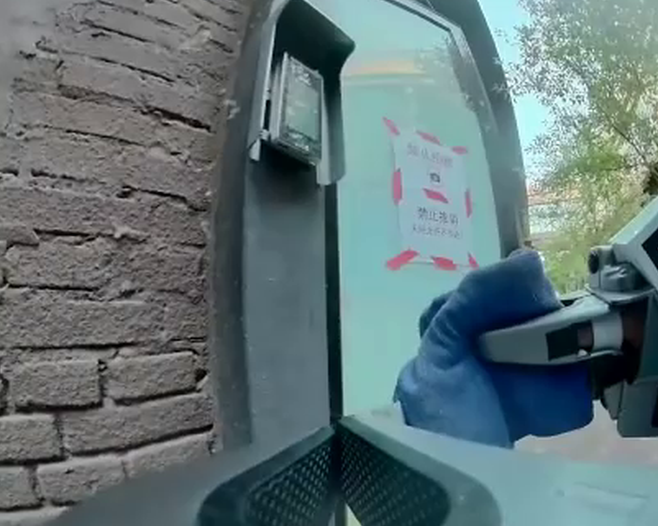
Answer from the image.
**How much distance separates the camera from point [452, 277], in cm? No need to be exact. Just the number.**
69

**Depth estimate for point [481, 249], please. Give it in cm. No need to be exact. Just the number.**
76

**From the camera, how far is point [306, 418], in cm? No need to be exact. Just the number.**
28

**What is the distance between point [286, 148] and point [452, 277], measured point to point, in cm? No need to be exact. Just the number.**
61

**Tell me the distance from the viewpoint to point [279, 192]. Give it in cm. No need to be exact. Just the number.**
31

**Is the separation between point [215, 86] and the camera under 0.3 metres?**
No.

